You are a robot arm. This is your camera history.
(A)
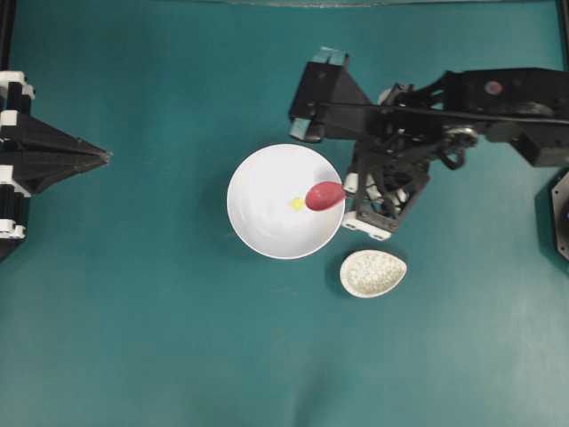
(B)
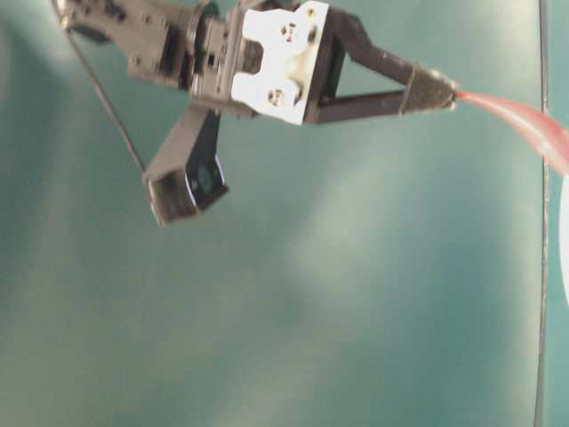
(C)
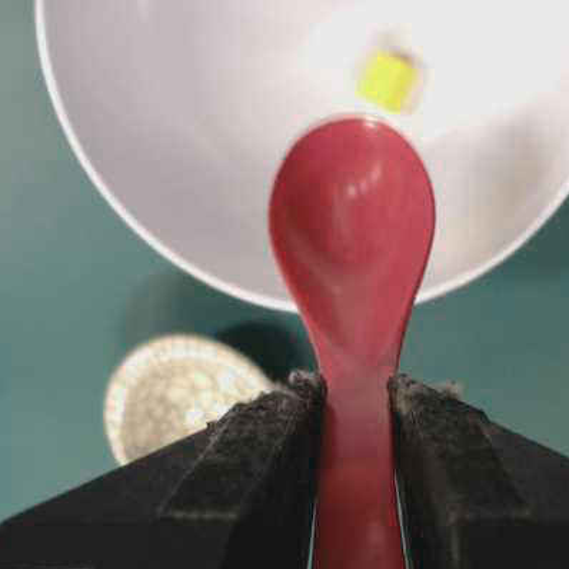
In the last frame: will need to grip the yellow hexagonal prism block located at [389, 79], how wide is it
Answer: 17 millimetres
